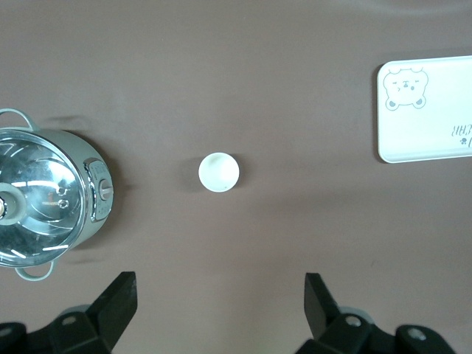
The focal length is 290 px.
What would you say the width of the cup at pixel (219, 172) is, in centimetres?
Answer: 7.8 centimetres
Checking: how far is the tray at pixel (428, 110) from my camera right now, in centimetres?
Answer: 63.7 centimetres
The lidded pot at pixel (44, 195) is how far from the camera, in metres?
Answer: 0.537 metres
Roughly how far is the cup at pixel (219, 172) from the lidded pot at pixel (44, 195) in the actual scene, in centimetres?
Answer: 33.4 centimetres
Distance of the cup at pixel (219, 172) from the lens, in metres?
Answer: 0.559 metres
